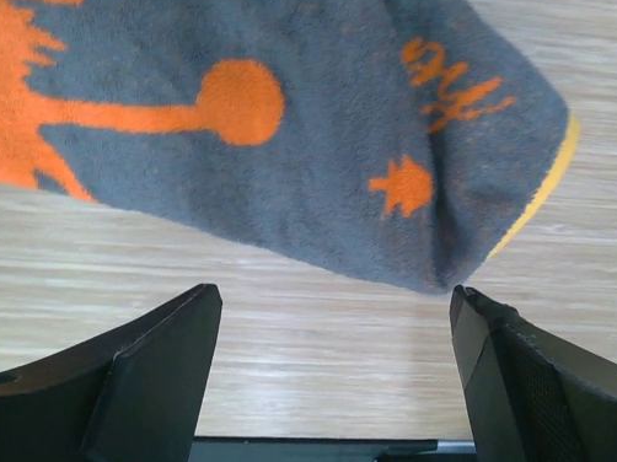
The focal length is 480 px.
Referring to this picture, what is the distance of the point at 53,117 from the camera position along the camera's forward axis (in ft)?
0.717

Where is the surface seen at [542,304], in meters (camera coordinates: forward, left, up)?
(0.283, -0.143, -0.045)

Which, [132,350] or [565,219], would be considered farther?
[565,219]

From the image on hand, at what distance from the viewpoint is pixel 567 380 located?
75 mm

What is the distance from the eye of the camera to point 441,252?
219 mm

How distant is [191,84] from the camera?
20.8 cm

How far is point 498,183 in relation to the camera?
0.673 ft

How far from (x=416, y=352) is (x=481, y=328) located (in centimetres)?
19.0

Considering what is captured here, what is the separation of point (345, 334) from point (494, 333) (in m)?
0.190

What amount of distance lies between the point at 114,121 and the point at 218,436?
222 millimetres

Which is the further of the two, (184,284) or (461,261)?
(184,284)

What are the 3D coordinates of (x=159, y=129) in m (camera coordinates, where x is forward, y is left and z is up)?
(0.217, 0.065, 0.044)

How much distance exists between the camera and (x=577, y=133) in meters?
0.235

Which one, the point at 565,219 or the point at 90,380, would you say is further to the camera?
the point at 565,219

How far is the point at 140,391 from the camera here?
9.6 centimetres

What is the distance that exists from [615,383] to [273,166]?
17.4cm

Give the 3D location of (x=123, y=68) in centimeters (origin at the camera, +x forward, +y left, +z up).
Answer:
(20.3, 7.6, 6.7)

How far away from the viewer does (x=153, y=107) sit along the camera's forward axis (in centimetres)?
21.2

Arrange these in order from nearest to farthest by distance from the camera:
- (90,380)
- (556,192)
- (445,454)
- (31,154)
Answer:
(90,380)
(31,154)
(556,192)
(445,454)

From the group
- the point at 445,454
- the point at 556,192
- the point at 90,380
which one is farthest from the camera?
the point at 445,454

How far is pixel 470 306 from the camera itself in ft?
0.421

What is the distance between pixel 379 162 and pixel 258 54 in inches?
2.71

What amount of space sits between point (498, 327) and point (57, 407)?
3.41 inches
